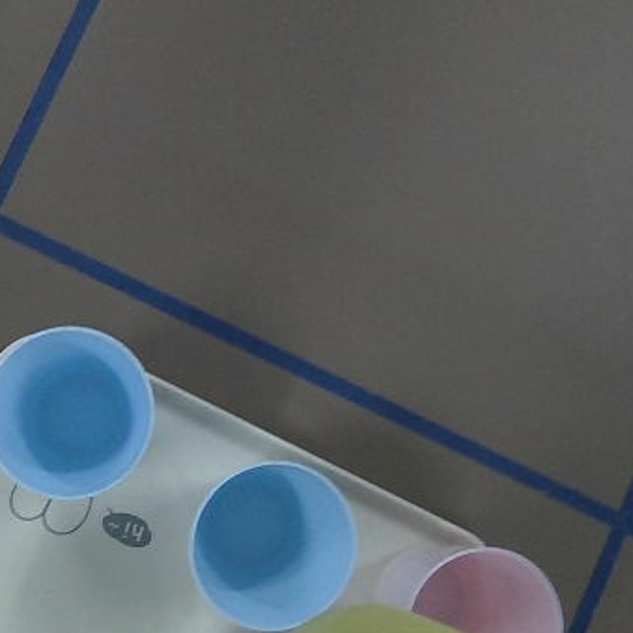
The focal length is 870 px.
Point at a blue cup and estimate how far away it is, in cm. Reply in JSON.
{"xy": [273, 529], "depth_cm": 47.4}
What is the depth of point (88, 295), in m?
0.477
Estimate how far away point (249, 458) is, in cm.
47.9
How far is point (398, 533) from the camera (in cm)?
48.3
